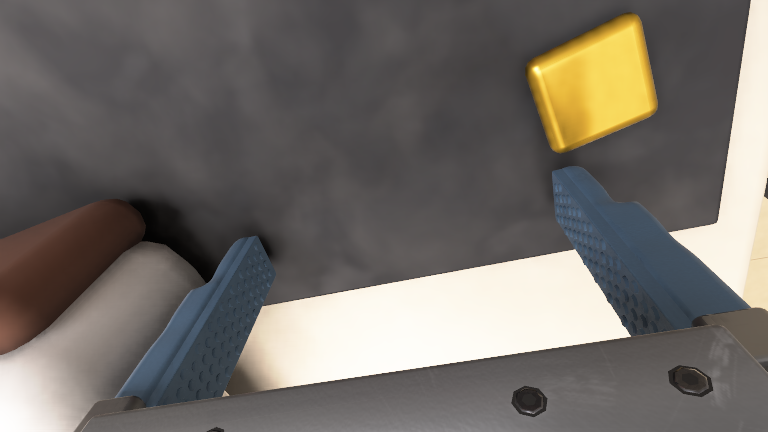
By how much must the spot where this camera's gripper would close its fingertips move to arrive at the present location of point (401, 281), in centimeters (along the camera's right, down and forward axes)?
(0.1, 2.5, 2.6)

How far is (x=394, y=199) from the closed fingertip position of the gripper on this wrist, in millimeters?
11

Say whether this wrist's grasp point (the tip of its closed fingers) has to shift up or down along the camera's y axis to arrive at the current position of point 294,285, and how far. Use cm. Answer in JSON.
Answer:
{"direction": "down", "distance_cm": 2.7}

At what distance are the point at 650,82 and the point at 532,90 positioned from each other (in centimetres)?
3.4

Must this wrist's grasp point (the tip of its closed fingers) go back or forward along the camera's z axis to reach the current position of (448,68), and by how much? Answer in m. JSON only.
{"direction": "back", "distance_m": 0.023}

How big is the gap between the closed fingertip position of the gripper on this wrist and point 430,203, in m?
0.01

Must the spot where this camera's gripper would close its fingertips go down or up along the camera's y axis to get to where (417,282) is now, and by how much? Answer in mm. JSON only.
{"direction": "down", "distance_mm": 25}

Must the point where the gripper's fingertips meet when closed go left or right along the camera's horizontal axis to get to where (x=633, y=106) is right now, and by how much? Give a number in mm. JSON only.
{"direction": "right", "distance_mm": 71}

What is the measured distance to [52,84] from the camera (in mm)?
140

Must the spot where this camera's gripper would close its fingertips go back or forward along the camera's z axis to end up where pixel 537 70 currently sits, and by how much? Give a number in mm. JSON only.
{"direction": "back", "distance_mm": 31}

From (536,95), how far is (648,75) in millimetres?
32

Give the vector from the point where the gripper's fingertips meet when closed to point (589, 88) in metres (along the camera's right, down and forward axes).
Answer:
(0.056, -0.043, -0.030)

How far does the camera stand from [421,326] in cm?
19.3

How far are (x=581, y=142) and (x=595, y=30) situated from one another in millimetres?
34

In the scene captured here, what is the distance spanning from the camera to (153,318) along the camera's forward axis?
0.434 ft

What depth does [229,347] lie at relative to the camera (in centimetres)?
12.6

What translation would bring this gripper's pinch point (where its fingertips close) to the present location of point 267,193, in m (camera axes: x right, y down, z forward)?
(-0.052, -0.013, 0.002)

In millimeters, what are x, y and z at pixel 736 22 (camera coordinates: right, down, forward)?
(105, -58, 121)

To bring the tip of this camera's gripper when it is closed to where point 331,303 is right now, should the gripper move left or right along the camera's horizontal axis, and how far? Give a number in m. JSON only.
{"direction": "left", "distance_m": 0.031}

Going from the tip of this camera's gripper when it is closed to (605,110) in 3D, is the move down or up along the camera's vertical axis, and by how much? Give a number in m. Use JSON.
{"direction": "up", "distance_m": 0.037}
